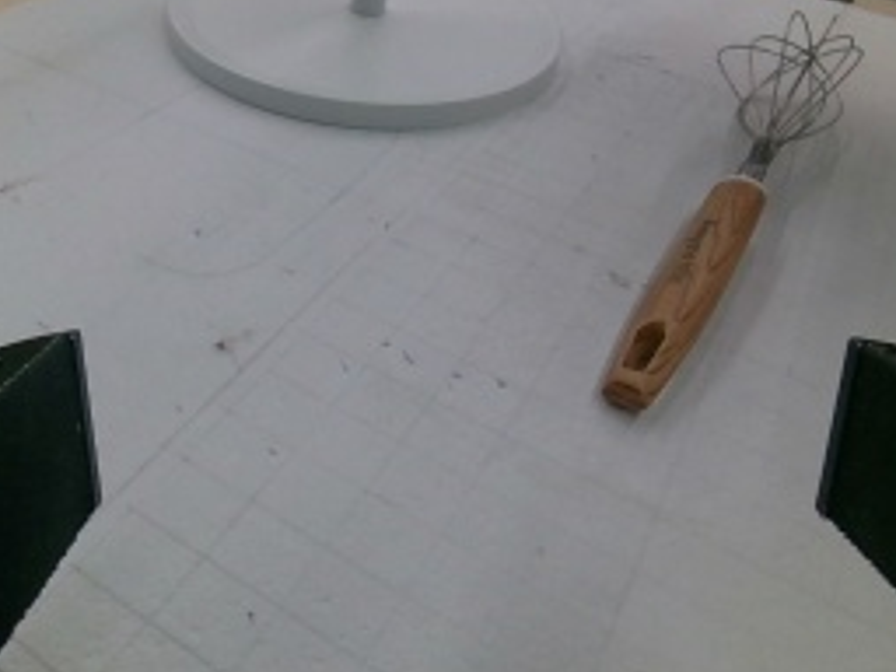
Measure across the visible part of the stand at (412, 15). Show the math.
Real size ≈ 20.9 cm
Endpoints: (166, 15), (551, 15)
Apparent size = 551 - 166 = 385 px
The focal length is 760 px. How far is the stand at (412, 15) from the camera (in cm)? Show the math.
Distance from the camera = focal length × real size / apparent size = 760 × 20.9 / 385 = 41.3 cm
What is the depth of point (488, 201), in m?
0.314
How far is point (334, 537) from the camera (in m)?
0.200
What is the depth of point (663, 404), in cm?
24.4
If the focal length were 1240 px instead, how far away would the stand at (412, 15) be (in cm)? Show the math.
Distance from the camera = focal length × real size / apparent size = 1240 × 20.9 / 385 = 67.3 cm
